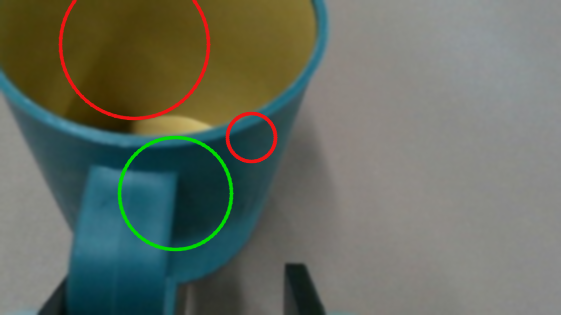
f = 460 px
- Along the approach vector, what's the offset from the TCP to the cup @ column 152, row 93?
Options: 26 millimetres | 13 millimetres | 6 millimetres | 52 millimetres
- 26 millimetres
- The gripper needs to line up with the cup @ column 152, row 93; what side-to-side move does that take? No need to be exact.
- 17 millimetres left
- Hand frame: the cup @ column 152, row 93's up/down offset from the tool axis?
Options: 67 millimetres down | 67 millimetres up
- 67 millimetres up
